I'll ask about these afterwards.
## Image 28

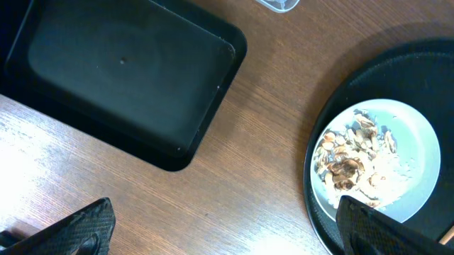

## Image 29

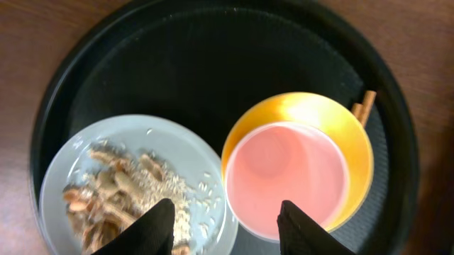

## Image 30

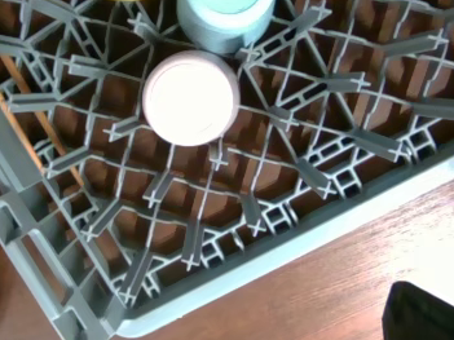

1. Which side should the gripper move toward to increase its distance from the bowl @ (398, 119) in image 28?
Left
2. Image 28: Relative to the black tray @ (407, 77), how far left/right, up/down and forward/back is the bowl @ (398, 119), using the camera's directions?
Left: 1.6 centimeters, down: 6.0 centimeters, back: 0.4 centimeters
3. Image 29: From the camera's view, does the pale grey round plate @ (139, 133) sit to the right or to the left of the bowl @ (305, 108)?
Left
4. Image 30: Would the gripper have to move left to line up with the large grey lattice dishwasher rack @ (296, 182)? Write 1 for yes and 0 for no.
0
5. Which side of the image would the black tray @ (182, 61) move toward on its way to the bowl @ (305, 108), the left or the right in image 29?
Right
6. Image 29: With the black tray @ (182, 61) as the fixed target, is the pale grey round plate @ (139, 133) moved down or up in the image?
Up
